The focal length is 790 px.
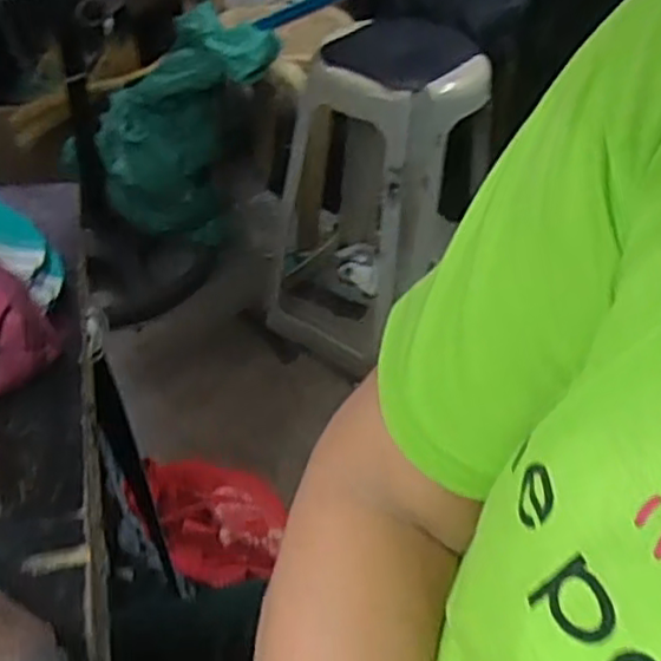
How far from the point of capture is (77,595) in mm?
364

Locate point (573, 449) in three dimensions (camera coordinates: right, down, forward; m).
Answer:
(0.070, 0.034, 0.228)

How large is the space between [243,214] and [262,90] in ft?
1.083

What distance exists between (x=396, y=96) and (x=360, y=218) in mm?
453

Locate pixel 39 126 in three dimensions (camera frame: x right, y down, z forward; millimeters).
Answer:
(-588, -411, 1581)

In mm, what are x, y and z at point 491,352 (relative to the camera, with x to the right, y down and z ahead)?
(53, 7, 262)

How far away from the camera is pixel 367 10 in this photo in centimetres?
135.8

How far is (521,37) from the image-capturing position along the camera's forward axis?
152.8 centimetres

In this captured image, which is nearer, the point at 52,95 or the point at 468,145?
the point at 468,145

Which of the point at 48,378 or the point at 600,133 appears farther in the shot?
the point at 48,378

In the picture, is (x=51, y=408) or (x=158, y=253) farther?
(x=158, y=253)

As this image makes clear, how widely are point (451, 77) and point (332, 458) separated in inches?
35.43

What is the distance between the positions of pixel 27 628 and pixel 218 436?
98.6cm

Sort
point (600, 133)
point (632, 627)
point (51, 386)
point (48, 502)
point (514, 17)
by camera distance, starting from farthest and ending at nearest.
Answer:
1. point (514, 17)
2. point (51, 386)
3. point (48, 502)
4. point (600, 133)
5. point (632, 627)

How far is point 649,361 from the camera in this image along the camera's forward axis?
207 millimetres

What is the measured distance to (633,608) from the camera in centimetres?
20.4

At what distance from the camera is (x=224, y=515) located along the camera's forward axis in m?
0.979

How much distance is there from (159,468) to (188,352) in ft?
1.302

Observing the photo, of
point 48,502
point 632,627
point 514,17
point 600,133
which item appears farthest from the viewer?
point 514,17

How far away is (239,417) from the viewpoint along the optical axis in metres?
1.362

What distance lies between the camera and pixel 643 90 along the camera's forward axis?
214 millimetres

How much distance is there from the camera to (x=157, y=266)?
1661 mm

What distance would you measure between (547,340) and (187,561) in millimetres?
757
